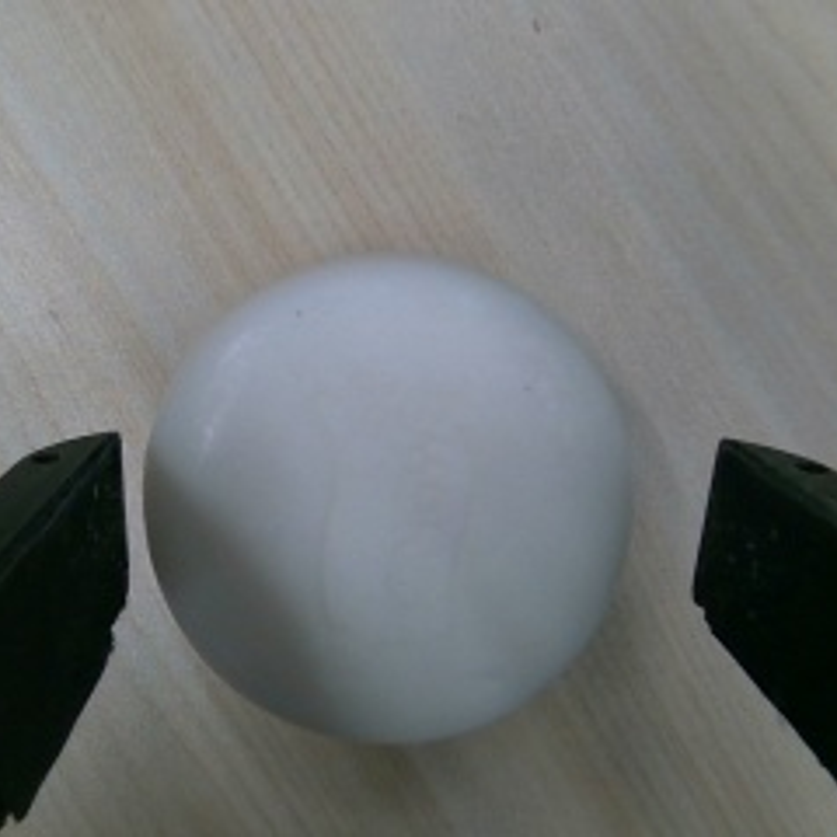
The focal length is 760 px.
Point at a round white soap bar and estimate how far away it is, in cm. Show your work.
Pixel: (385, 493)
Opposite edges: (388, 259), (388, 741)
Apparent size = 741 - 259 = 482 px
Real size ~ 6.1 cm
Depth = focal length * real size / apparent size = 760 * 6.1 / 482 = 9.6 cm
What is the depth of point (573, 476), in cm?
9.4
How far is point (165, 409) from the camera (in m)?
0.10
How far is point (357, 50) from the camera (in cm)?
12.4
